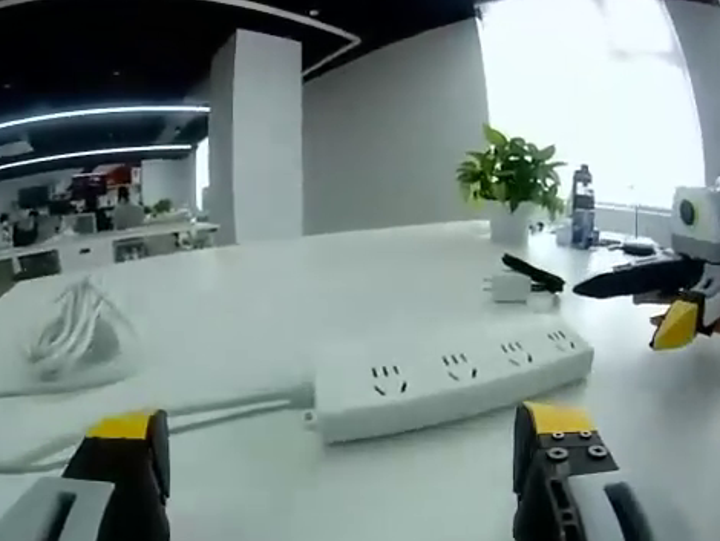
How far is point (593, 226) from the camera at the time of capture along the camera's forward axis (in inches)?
30.31

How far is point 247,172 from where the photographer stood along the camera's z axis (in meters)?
2.60

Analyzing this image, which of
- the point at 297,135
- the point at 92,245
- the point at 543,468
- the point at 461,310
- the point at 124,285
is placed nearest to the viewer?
the point at 543,468

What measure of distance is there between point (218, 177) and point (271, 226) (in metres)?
0.70

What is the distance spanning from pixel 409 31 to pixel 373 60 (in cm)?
52.9

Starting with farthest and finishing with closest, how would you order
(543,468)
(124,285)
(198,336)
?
(124,285), (198,336), (543,468)

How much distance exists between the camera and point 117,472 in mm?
53

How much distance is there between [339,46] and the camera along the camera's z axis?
9.466 ft

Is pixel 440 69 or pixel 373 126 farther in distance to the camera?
pixel 373 126

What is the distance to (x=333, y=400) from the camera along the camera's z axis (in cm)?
16.1

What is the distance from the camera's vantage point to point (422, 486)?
0.12 meters

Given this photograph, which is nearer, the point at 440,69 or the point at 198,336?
the point at 198,336

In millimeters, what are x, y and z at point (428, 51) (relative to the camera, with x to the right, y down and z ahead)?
(655, -1952, 2393)

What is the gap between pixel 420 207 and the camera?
9.321ft

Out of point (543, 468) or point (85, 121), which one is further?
point (85, 121)

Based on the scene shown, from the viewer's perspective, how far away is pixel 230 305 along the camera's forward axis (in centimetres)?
37.9

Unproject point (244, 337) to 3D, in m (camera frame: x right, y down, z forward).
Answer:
(-0.109, 0.065, 0.290)

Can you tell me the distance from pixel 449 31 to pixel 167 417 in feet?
10.20

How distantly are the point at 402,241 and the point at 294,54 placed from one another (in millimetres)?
2741

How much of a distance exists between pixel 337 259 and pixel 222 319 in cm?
36.9

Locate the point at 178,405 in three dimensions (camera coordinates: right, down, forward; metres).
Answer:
(-0.117, 0.090, 0.175)

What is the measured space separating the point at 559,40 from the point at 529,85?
1.619 ft

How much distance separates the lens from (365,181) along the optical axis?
10.571ft
